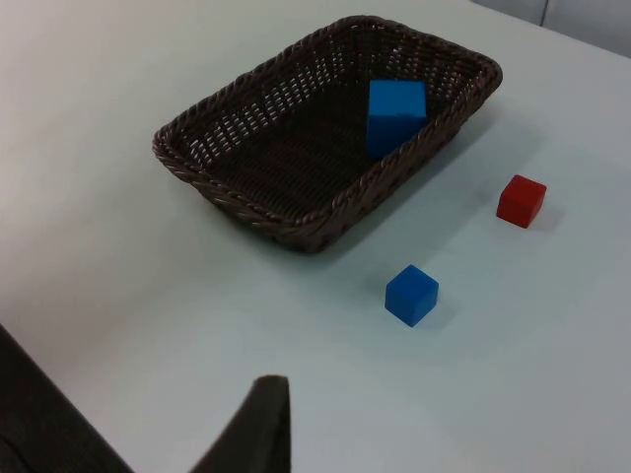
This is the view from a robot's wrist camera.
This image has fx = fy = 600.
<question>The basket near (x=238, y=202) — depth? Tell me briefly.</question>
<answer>From where the picture was taken, the basket near (x=238, y=202) is about 46.3 cm away.</answer>
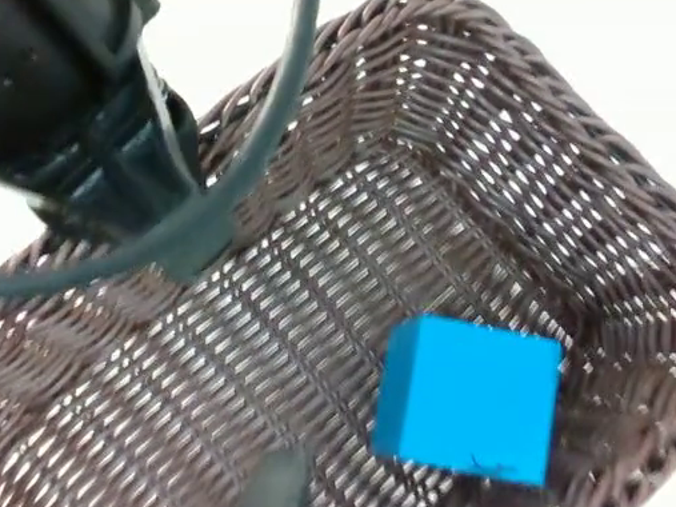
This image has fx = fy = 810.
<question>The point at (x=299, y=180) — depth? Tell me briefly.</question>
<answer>From where the picture was taken, the point at (x=299, y=180) is about 38.9 cm away.</answer>
